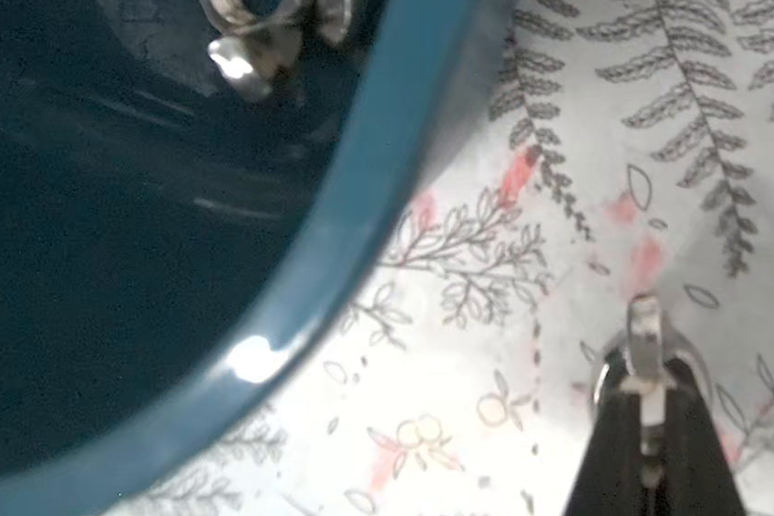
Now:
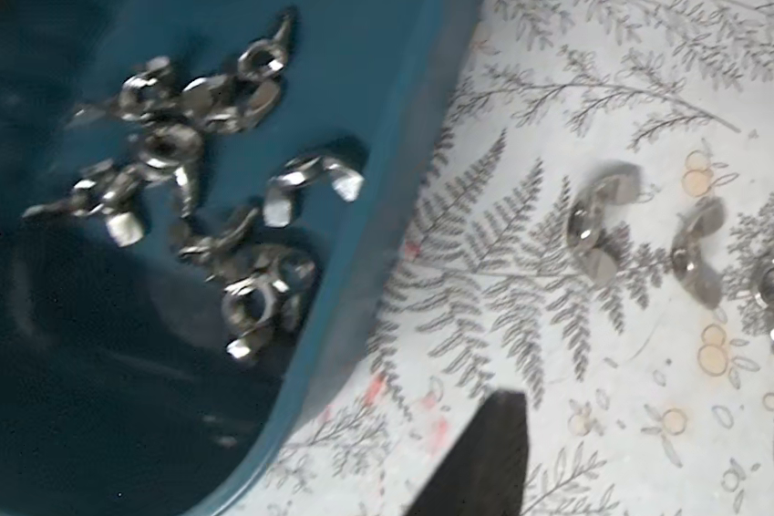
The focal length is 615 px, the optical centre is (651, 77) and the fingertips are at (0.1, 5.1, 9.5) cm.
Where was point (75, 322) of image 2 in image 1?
out of view
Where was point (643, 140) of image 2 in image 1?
out of view
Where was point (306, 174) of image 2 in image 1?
out of view
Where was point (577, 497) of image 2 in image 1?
out of view
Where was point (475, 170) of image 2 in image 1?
out of view
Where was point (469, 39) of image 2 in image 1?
out of view
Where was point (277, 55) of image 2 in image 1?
out of view
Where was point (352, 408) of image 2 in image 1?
[476, 208]
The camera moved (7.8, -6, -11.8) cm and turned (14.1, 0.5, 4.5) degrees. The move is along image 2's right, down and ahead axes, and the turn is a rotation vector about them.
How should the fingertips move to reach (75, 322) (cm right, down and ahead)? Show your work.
Same point in image 1: out of view, so can't triangulate
Depth by eye ≈ 22.6 cm
Right of the camera ≈ -21.3 cm
Down from the camera ≈ 8.4 cm
From the fingertips = (right, down, depth) - fingertips = (-21.3, 8.4, 22.6) - (0.1, 5.1, 9.5) = (-21.4, 3.3, 13.1) cm
Between the fingers? no
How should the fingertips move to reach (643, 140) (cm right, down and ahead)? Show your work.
Same point in image 1: out of view, so can't triangulate
Depth by eye ≈ 24.1 cm
Right of the camera ≈ -0.3 cm
Down from the camera ≈ 2.3 cm
From the fingertips = (right, down, depth) - fingertips = (-0.3, 2.3, 24.1) - (0.1, 5.1, 9.5) = (-0.4, -2.8, 14.6) cm
Between the fingers? no
